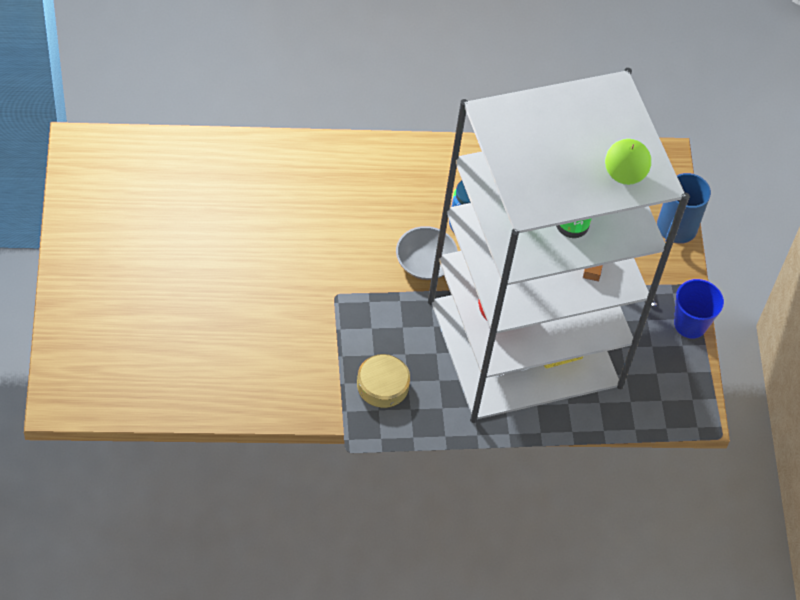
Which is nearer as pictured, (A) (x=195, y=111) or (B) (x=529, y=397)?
(B) (x=529, y=397)

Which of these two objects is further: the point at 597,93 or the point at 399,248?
the point at 399,248

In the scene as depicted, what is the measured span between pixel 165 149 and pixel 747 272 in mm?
1389

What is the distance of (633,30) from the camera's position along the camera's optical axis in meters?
4.49

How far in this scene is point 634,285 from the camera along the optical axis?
9.810ft

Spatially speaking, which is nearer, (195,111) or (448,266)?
(448,266)

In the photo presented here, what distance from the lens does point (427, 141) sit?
3454mm

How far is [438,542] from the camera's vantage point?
3.76m

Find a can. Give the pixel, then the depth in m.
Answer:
[383, 380], 3.143 m

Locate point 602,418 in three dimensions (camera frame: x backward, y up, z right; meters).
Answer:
(-3.176, -0.193, 0.331)

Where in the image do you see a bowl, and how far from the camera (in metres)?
(421, 251), 3.321 metres

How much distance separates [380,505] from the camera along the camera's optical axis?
12.432 feet

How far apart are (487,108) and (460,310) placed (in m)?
0.41

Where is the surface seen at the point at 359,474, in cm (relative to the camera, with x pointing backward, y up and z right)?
(-382.2, -34.3, -8.0)

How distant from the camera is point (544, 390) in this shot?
3188mm

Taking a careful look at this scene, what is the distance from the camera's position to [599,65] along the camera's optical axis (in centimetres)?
442.8

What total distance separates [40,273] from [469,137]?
79.5 centimetres

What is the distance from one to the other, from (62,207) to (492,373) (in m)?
0.82

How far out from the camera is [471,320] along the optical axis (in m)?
3.09
